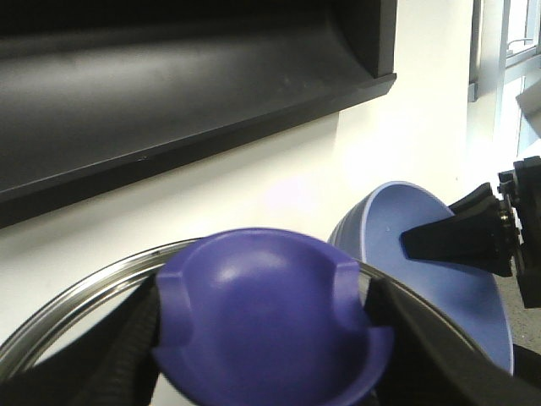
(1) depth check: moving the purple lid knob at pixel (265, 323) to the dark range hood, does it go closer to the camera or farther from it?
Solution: Farther.
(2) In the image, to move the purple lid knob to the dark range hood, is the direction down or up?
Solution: Up.
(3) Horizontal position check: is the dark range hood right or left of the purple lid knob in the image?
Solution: Left.
